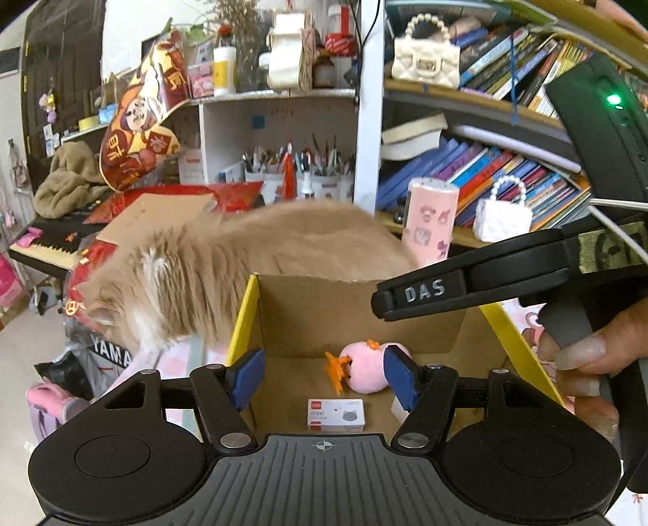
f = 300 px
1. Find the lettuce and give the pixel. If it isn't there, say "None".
None
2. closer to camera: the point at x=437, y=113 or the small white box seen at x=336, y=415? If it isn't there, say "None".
small white box seen at x=336, y=415
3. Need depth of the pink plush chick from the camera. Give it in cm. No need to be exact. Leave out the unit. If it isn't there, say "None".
29
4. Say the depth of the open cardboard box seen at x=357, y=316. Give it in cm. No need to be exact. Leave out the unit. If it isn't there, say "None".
32
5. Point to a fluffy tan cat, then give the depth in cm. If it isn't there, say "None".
x=243, y=263, 38 cm
